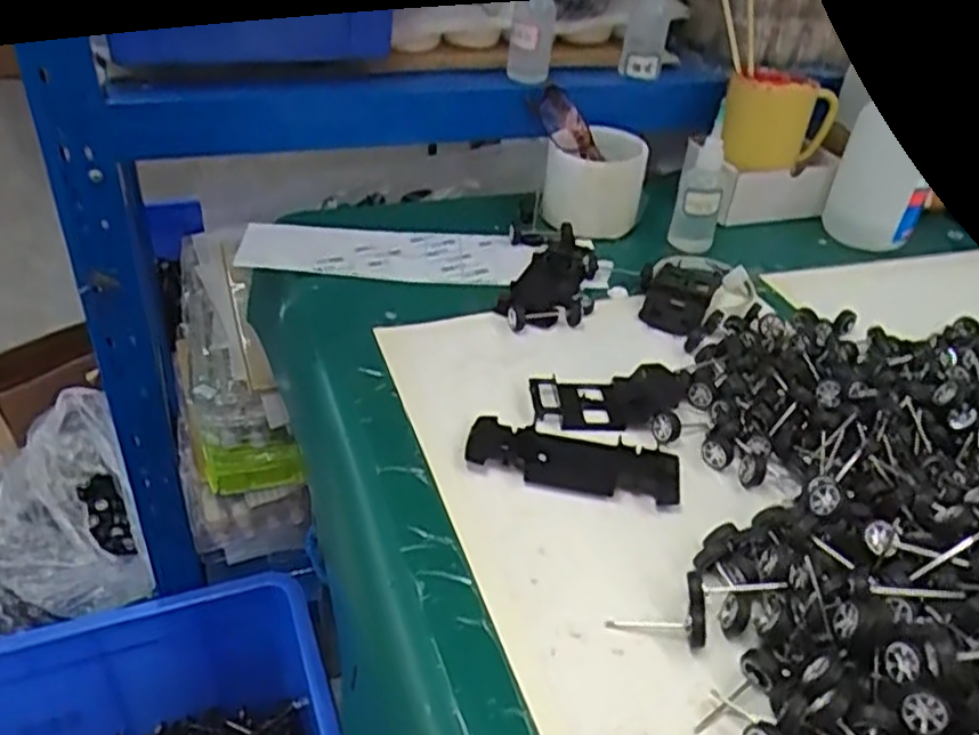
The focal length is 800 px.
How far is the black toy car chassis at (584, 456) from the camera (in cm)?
47.3
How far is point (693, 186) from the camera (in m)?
0.669
